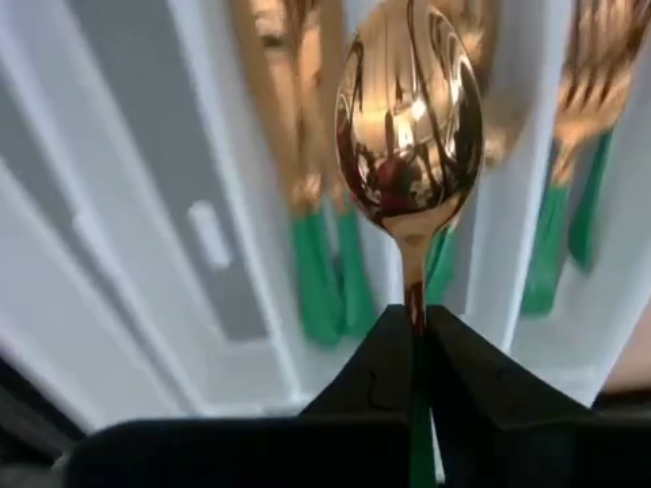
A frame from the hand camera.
### From this vantage point, how far off is pixel (526, 229)? (Unit: millimetres) Just the number.
190

### how much further is pixel (48, 179) than pixel (551, 60) from the cam
(Unit: millimetres) Just the number.
60

### depth of pixel (239, 273)
(Unit: millimetres) Just the number.
249

### Range to pixel (99, 49)? (Unit: millimetres) Just the number.
172

### Give me the range from the camera to pixel (34, 147). (Unit: millimetres) Just the number.
196

### Say the depth of pixel (350, 294). (Unit: millimetres) Just the number.
249

### How far does pixel (350, 294) sit from pixel (526, 229)? (Unit: millimetres) Just the number.
102

